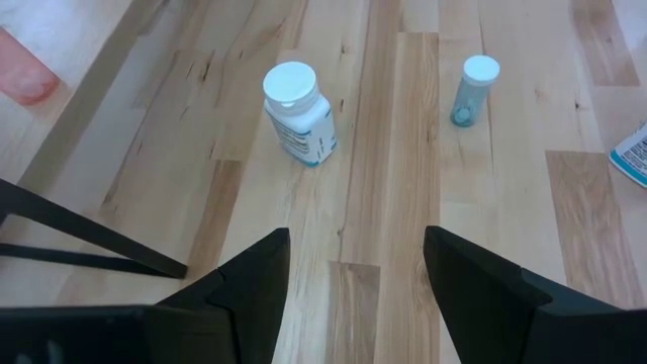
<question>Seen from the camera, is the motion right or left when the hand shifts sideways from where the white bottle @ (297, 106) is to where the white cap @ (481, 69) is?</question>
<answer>right</answer>
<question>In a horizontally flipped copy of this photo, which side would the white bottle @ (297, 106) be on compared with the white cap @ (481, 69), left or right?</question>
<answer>right</answer>
